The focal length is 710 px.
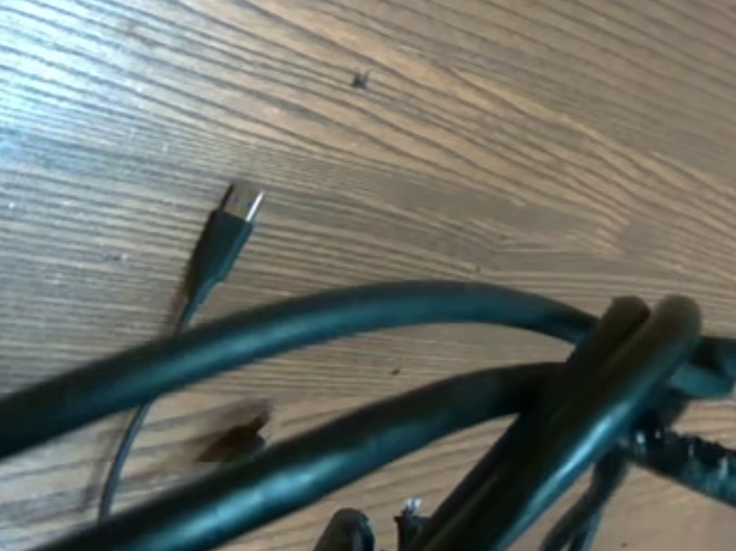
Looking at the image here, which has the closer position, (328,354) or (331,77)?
(331,77)

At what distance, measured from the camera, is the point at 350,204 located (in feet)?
1.042

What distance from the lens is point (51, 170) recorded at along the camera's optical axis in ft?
0.797

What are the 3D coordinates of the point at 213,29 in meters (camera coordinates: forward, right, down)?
(0.268, -0.057, -0.092)

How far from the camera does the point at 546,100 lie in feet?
1.249

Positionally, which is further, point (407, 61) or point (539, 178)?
point (539, 178)

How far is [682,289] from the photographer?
19.70 inches

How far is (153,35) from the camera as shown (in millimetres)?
256

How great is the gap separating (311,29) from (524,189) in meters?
0.151

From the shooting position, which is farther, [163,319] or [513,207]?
[513,207]

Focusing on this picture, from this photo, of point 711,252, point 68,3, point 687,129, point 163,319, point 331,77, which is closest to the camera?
point 68,3

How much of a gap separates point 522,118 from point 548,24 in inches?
2.00

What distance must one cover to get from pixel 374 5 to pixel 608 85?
6.77 inches

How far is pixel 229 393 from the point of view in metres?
0.297

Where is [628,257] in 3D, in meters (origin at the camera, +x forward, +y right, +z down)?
(0.452, 0.169, -0.012)

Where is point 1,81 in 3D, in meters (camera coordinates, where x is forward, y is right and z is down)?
(0.230, -0.117, -0.062)

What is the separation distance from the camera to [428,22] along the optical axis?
326 mm

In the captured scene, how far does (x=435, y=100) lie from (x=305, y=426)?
0.537ft

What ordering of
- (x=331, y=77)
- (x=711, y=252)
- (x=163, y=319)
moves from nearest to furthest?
(x=163, y=319) < (x=331, y=77) < (x=711, y=252)

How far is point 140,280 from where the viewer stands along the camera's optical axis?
267 mm

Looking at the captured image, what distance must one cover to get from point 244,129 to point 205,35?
1.44 inches

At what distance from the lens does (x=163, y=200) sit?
26.8 centimetres

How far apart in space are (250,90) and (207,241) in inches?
2.44
